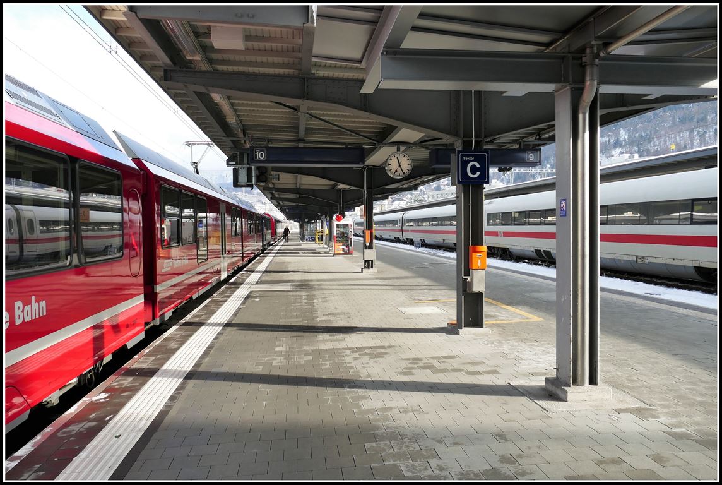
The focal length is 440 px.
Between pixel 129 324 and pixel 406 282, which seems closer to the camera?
pixel 129 324

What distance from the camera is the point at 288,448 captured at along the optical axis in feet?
11.5

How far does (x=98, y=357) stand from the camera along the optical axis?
16.1 feet

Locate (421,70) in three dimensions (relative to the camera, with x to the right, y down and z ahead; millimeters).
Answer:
(643, -1816, 4633)

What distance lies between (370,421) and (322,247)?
110ft

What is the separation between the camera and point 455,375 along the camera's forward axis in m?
5.21

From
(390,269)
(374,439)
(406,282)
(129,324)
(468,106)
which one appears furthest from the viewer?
(390,269)

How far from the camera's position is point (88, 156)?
4.67m

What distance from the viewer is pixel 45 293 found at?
376 cm

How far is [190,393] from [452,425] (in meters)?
2.77

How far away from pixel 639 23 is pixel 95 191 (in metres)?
5.74

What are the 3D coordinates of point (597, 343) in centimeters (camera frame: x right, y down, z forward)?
(244, 104, 451)

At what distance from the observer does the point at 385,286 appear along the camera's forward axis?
519 inches

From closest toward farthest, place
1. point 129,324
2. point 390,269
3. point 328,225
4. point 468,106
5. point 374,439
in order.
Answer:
point 374,439, point 129,324, point 468,106, point 390,269, point 328,225

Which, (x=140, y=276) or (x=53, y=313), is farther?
(x=140, y=276)

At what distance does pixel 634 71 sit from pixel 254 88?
5.28 m

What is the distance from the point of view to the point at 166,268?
24.1 ft

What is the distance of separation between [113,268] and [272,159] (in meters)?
7.23

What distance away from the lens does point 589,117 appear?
4555 mm

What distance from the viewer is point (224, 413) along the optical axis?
4.17 metres

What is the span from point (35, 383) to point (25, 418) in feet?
1.17

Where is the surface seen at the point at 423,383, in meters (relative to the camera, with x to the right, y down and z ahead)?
(0.71, 1.59, 4.96)
